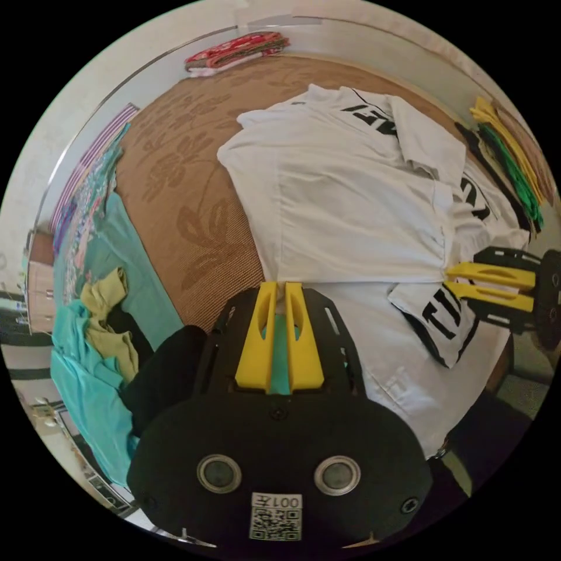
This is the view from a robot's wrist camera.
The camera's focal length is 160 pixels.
Prompt: What's the straight distance from the brown floral mat seen at column 193, row 193 over to point column 236, row 264? [centimetres] Digits only.
Response: 18.7

Prompt: I need to know: is point column 177, row 167 nearer the camera than point column 364, row 411 is? (yes/no)
Response: No.

Prompt: I need the actual distance from point column 189, row 200 to point column 229, row 226, not the on-screen one. [centimetres] Digits only.
Response: 12.2

Prompt: distance camera point column 171, row 308
[centimetres] Digits only.
Response: 22.6

Prompt: Compute the depth of the brown floral mat seen at column 193, row 193 in camera coordinates. [centimetres] Digits only.
Response: 25.7

Prompt: what depth is point column 189, row 200 at
[centimetres] Digits only.
Response: 25.6

Prompt: Is the gap between the camera and point column 229, row 226 smaller than 45 centimeters? (yes/no)
Response: Yes.

Prompt: Point column 171, row 308 and point column 201, row 277: distance? [centimetres] Digits only.
Response: 7.6

